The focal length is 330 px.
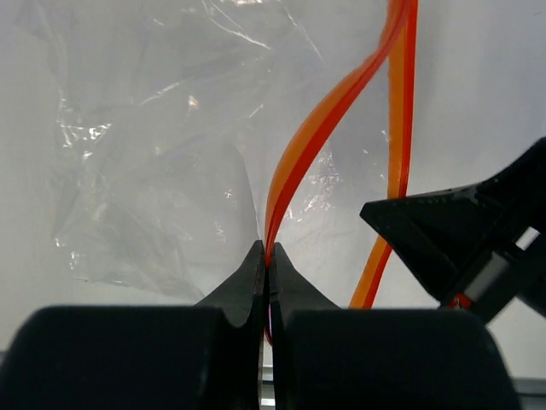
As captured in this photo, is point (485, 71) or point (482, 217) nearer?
point (482, 217)

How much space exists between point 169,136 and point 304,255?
0.18 meters

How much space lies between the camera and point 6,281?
12.93 inches

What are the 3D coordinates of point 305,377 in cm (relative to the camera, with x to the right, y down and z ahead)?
(0.3, 1.7, 3.2)

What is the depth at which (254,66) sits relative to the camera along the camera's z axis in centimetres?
30.4

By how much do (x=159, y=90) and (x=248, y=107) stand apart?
8.2 cm

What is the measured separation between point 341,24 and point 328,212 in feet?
0.58

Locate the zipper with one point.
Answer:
[309, 141]

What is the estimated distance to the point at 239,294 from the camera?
3.45 inches

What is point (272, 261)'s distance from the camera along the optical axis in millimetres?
118

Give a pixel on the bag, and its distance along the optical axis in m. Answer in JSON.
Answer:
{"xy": [146, 171], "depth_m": 0.314}

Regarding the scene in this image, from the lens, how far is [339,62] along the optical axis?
30.8cm

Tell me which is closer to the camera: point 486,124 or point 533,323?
point 486,124

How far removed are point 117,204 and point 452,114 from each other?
0.34m

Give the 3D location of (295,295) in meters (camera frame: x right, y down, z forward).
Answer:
(0.006, 0.023, 0.087)

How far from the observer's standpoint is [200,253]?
1.093 feet

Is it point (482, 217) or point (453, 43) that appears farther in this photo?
point (453, 43)

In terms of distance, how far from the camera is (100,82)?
298mm

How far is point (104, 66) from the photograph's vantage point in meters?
0.29
